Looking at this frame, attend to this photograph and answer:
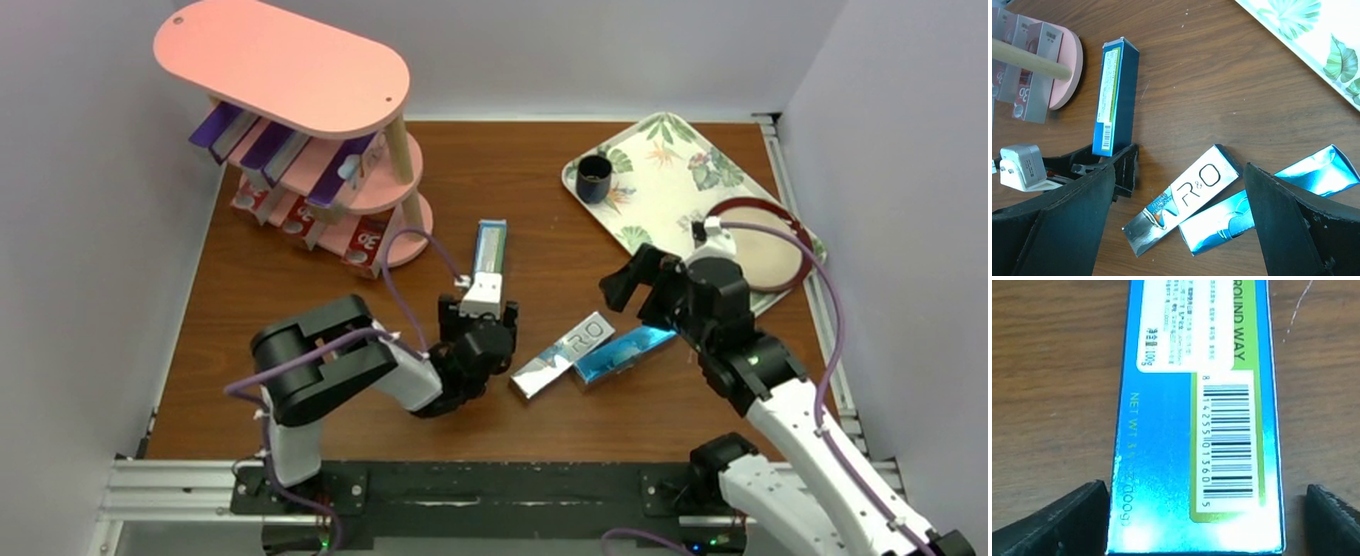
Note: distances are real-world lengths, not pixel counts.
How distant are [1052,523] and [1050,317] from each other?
4.25 inches

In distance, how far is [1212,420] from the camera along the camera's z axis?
0.12 metres

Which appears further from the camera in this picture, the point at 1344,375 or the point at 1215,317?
the point at 1344,375

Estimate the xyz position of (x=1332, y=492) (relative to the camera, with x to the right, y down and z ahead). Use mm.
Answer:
(58, 28, 147)

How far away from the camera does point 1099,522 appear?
143 millimetres

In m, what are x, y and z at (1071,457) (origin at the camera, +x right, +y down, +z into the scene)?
(-0.039, 0.015, 0.162)

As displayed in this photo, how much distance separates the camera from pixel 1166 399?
12.4cm

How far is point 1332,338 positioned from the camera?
173mm

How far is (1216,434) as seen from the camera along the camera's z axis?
11.8 cm

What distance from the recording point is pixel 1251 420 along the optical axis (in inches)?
4.67

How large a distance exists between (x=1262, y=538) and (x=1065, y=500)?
6.5 centimetres

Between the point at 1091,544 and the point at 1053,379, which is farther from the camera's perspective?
the point at 1053,379

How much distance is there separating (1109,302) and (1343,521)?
0.14m

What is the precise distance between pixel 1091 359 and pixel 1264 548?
0.11 metres

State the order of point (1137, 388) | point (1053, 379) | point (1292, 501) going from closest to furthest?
point (1137, 388)
point (1292, 501)
point (1053, 379)

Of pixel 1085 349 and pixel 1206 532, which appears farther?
pixel 1085 349

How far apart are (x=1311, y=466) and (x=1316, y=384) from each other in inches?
1.39

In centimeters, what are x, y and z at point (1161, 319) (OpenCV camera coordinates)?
(-0.4, -3.1, 13.5)

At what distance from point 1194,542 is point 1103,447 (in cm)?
6.7

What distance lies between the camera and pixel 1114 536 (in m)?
0.11

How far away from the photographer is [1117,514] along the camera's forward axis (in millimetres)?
112

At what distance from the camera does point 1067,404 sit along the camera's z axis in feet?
0.56

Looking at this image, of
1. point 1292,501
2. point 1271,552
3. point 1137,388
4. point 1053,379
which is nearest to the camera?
point 1271,552
